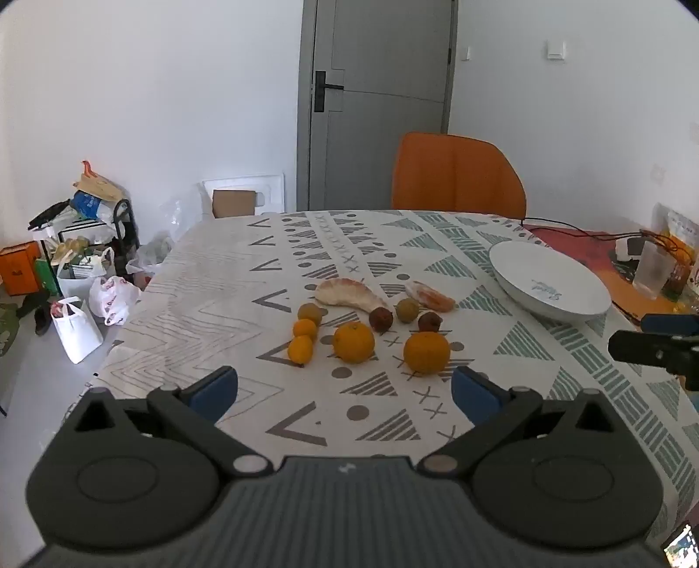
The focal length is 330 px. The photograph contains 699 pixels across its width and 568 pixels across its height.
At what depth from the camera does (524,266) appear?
0.469m

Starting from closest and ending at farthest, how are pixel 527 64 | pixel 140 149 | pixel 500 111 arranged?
pixel 527 64 → pixel 500 111 → pixel 140 149

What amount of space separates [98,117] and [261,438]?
2.003 metres

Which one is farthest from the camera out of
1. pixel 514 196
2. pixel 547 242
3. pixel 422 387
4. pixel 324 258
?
pixel 514 196

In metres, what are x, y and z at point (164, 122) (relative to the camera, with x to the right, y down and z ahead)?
(-0.990, -0.916, 1.385)

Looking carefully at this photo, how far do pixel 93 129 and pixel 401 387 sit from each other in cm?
205.1

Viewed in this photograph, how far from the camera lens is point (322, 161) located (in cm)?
170.6

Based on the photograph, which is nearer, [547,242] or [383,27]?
[547,242]

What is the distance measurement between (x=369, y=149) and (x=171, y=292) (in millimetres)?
1613

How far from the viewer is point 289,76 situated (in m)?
1.420

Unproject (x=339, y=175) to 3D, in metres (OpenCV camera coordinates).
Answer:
(-0.045, -0.660, 1.773)

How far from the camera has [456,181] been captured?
37.03 inches

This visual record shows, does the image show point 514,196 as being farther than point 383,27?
No

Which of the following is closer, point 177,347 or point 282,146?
point 177,347

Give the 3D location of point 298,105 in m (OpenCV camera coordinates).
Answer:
(-0.257, -0.988, 1.511)

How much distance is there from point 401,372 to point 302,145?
5.325 ft

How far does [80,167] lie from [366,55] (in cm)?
177.3

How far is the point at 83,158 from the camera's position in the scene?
1315 mm

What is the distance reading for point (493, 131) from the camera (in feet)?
4.400

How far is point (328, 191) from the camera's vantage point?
1808 millimetres

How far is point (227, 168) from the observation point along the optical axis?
1618 mm

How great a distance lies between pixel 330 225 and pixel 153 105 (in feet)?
5.033

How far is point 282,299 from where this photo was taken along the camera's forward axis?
375mm
